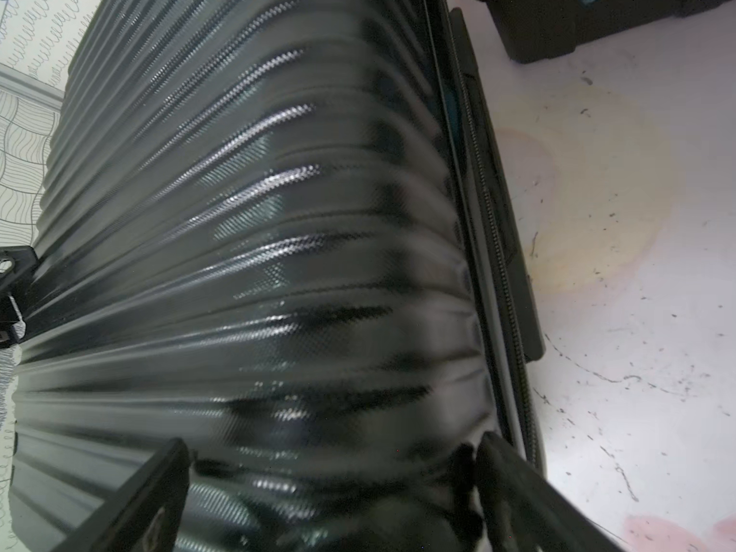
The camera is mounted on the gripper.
[INFO] point (210, 453) camera depth: 3.6 in.
[INFO] more distant: point (637, 374) or point (340, 232): Point (637, 374).
[INFO] proximity winner point (32, 191) vs point (287, 97): Point (287, 97).
[INFO] depth at point (650, 86): 9.4 in.
[INFO] Distance (point (637, 374), point (32, 191)): 35.9 in.
[INFO] depth of point (492, 544): 3.7 in.
[INFO] point (492, 544) ↔ point (287, 97) distance: 5.2 in.
